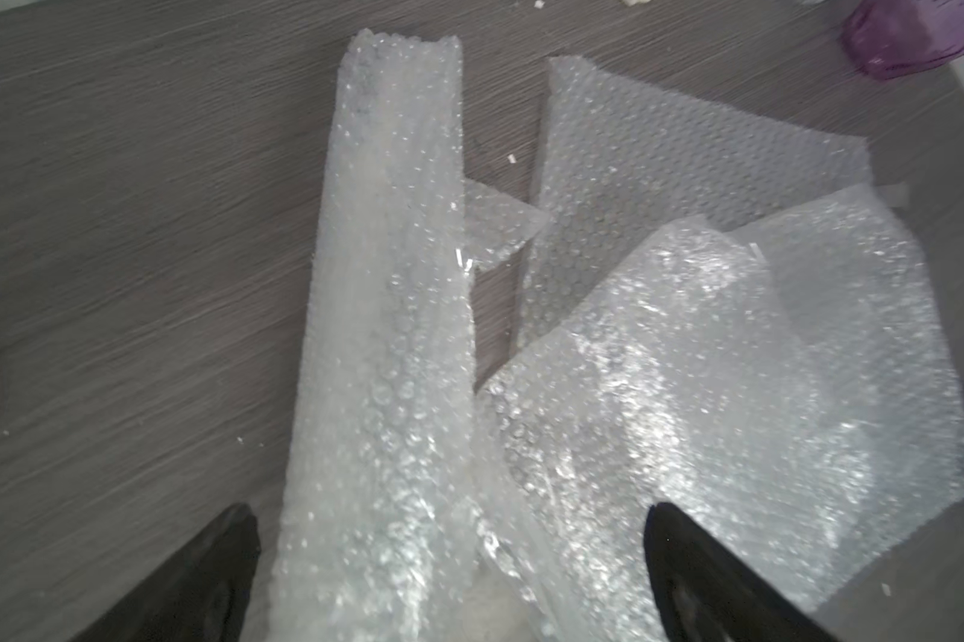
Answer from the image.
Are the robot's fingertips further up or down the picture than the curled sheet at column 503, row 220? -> In the picture, the robot's fingertips appear further down.
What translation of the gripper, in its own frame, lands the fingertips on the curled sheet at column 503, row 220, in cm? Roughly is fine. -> Roughly 3 centimeters right, 2 centimeters up and 16 centimeters forward.
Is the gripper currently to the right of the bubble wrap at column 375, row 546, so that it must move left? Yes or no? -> yes
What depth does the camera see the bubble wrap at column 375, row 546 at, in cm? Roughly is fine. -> That's 16 centimeters.
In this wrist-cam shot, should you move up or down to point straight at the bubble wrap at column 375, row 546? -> Looks like down.
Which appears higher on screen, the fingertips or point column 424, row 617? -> In the 2D image, the fingertips appear higher than point column 424, row 617.
